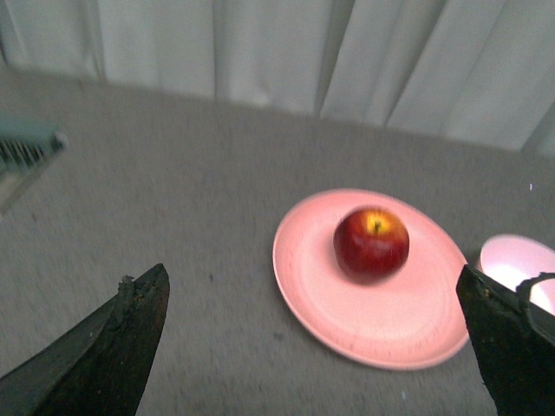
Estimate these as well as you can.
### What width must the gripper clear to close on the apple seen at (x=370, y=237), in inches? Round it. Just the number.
3

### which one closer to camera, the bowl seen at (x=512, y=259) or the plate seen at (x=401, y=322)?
plate

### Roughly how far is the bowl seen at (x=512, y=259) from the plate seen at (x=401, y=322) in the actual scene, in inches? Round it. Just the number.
7

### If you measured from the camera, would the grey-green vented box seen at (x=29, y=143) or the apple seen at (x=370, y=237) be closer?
apple

